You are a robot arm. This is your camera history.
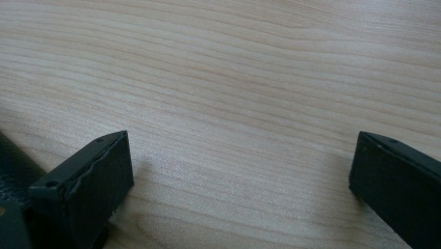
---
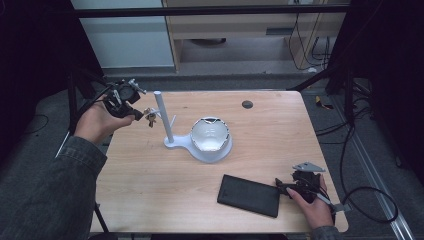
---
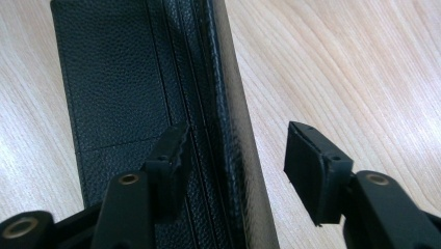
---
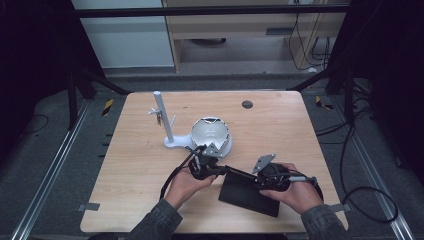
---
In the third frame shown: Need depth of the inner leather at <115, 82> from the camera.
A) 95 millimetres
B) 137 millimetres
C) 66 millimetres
B) 137 millimetres
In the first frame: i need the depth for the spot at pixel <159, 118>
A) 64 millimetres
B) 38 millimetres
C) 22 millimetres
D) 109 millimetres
D) 109 millimetres
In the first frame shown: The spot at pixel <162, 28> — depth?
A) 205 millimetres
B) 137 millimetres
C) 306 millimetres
B) 137 millimetres
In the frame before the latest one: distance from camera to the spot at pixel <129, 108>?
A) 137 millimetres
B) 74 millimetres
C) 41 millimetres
A) 137 millimetres
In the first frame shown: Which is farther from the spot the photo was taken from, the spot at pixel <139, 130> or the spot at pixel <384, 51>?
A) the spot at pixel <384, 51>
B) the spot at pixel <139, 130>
A) the spot at pixel <384, 51>
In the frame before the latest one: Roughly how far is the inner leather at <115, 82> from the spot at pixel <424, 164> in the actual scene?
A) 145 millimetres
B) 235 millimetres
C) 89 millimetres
B) 235 millimetres
